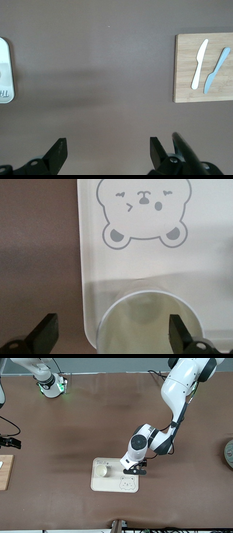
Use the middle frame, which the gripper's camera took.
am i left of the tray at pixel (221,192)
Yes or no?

yes

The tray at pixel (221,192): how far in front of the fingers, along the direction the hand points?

0.051 m in the pointing direction.

